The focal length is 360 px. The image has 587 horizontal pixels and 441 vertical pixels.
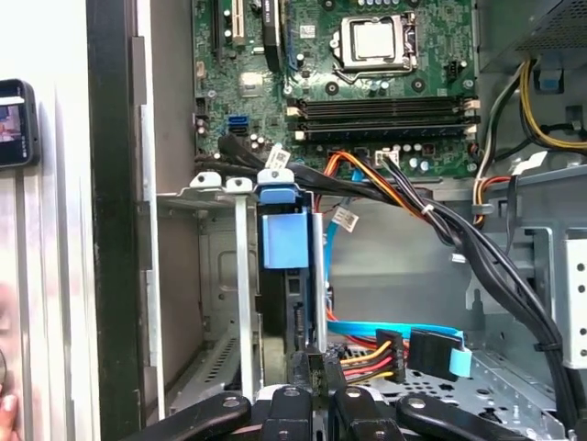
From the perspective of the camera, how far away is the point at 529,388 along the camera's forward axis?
235mm

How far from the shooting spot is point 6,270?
0.338m

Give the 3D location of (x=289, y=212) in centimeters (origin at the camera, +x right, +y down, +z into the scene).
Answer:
(-0.2, -0.6, 18.5)

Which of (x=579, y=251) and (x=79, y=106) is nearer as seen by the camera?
(x=579, y=251)

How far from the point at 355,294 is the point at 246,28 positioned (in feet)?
0.839

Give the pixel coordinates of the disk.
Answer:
[285, 241]

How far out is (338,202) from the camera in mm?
277

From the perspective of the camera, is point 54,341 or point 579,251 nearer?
point 579,251

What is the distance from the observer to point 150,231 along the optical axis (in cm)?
16.6

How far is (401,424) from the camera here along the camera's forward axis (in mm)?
104

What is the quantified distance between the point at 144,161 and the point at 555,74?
1.171 ft

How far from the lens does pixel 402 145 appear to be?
312mm

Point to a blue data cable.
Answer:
(369,328)

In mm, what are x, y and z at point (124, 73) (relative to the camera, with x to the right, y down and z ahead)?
(-76, -67, 160)

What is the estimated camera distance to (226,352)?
0.275 metres

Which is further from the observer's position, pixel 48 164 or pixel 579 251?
pixel 48 164

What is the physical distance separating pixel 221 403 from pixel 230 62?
0.289 m

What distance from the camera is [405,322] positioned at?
333mm

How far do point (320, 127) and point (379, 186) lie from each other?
7.8 centimetres
